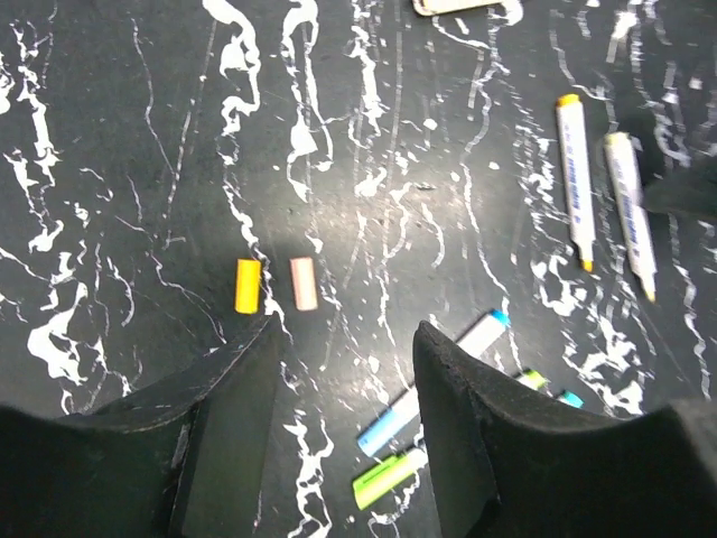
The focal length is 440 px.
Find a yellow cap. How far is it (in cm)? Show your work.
Location: (248, 285)
Endpoints: (246, 314), (250, 259)
Apparent size = sqrt((250 - 246)^2 + (314 - 259)^2) = 55 px
Physical size ≈ 3.2 cm
Depth = focal length * physical size / apparent size = 440 * 3.2 / 55 = 25.6 cm
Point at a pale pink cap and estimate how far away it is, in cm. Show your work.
Location: (303, 283)
Endpoints: (301, 258), (307, 310)
Apparent size = sqrt((307 - 301)^2 + (310 - 258)^2) = 52 px
Physical size ≈ 3.1 cm
Depth = focal length * physical size / apparent size = 440 * 3.1 / 52 = 26.2 cm
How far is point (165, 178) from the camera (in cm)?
25.4
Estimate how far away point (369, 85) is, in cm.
26.6
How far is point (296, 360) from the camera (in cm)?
26.9
